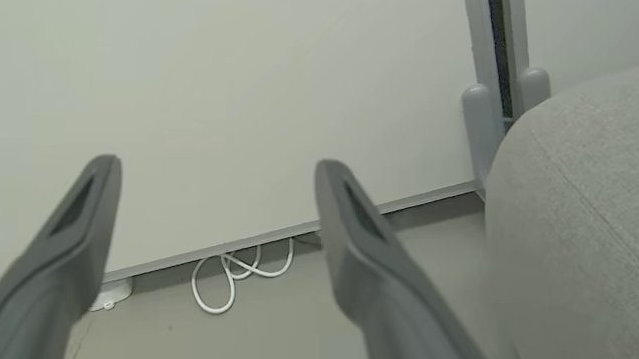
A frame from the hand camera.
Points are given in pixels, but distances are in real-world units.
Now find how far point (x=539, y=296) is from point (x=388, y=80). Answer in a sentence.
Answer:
The distance is about 39.9 cm.
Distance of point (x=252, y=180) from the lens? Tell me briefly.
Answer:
79.6 cm from the camera.
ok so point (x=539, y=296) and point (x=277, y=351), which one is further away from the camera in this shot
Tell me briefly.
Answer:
Farther: point (x=277, y=351)
